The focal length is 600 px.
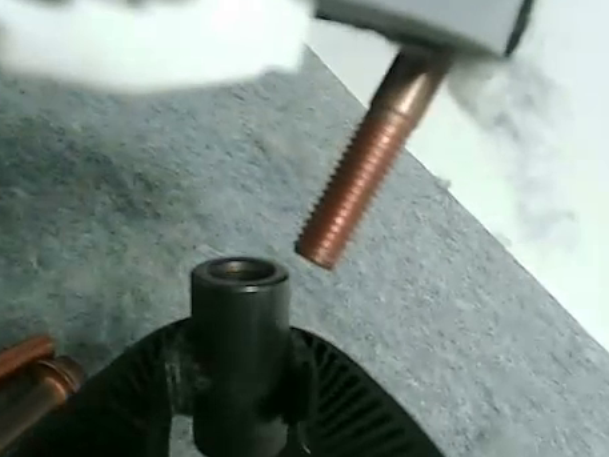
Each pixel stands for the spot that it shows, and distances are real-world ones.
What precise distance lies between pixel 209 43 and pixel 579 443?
0.34 m

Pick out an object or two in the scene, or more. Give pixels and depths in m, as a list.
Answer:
- sleeve (240, 305): 0.107 m

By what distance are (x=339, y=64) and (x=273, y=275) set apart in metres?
0.45

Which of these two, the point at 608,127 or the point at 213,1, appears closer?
the point at 213,1

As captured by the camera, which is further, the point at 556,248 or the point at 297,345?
the point at 556,248

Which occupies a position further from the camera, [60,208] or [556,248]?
[556,248]

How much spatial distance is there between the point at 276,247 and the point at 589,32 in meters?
0.27

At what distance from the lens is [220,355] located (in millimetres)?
109

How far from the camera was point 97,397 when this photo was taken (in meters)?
0.10

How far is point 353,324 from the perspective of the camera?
29.6cm

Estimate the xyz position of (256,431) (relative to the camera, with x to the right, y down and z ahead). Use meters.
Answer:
(-0.009, 0.038, 0.113)

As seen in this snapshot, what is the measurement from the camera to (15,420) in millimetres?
165

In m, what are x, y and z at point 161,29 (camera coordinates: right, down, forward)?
(-0.014, -0.020, 0.059)

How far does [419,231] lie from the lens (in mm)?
406

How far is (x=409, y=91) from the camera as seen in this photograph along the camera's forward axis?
0.372 ft

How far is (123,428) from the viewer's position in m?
0.09

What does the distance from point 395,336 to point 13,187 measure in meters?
0.19

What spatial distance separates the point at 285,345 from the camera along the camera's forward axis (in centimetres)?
11.6
